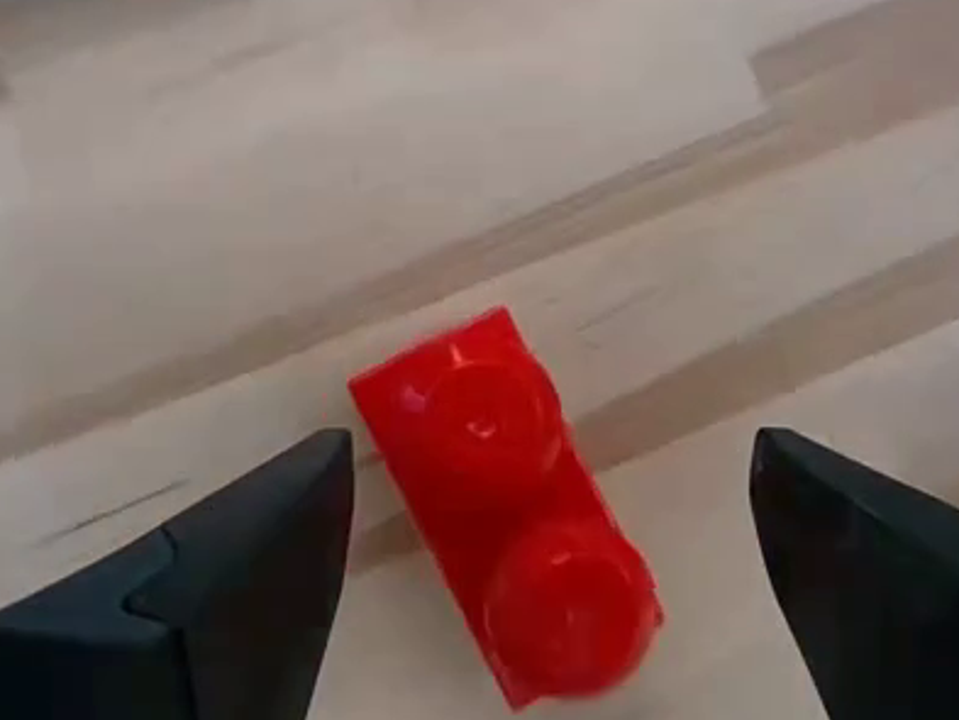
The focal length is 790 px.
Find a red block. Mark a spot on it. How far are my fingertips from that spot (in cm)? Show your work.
Where the fingertips would meet: pixel (561, 469), depth ≈ 11.0 cm
Red block: pixel (545, 569), depth ≈ 11.7 cm
Forward = object depth - fingertip depth = 11.7 - 11.0 = 0.7 cm
Right of the fingertips ≈ -0.2 cm
Down from the fingertips ≈ 1.6 cm
Distance = sqrt(forward^2 + right^2 + down^2) = sqrt(0.7^2 + (-0.2)^2 + 1.6^2) = 1.8 cm
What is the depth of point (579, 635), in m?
0.12
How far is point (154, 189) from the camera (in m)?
0.15
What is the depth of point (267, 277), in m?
0.15
